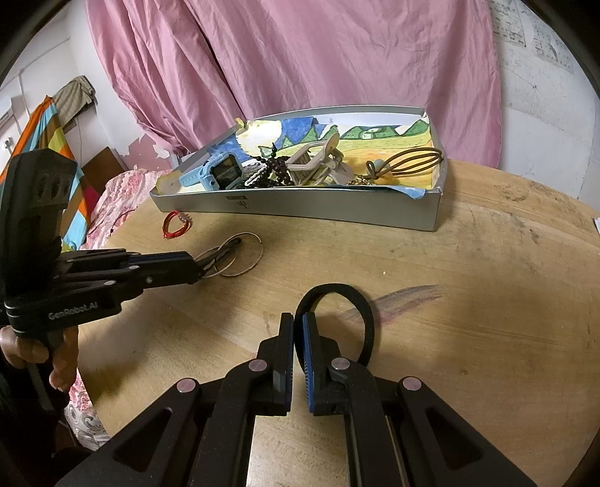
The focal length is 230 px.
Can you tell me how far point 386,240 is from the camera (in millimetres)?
155

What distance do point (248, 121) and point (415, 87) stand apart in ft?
1.668

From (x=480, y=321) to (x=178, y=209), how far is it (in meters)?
0.327

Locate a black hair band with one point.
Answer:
(362, 311)

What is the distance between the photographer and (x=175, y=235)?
0.770 ft

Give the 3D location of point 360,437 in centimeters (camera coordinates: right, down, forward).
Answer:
(1.6, 4.5, 4.5)

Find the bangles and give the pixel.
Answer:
(259, 255)

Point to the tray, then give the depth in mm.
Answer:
(300,205), 178 mm

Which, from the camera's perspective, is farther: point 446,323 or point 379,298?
point 379,298

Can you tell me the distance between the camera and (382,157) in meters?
0.226

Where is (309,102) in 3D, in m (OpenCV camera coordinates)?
(0.047, -0.581, 0.701)

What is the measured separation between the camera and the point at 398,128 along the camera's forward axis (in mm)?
255

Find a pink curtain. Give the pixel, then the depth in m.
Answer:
[300, 67], 0.594 m

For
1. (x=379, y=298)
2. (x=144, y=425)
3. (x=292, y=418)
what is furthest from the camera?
(x=379, y=298)

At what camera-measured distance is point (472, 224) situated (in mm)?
142

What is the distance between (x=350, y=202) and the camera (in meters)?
0.154

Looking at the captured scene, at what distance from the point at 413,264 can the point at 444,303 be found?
0.034 m

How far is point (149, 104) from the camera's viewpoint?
894 millimetres

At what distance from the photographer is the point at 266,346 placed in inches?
3.62

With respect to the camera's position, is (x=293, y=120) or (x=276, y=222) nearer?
(x=276, y=222)

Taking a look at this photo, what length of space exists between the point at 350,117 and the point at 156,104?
1.244 meters
